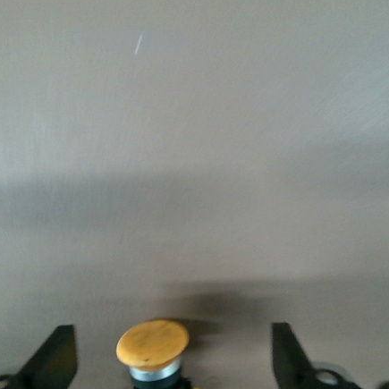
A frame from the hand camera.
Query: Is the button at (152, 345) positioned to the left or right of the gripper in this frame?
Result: left
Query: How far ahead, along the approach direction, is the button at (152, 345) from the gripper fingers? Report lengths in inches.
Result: 0.6in
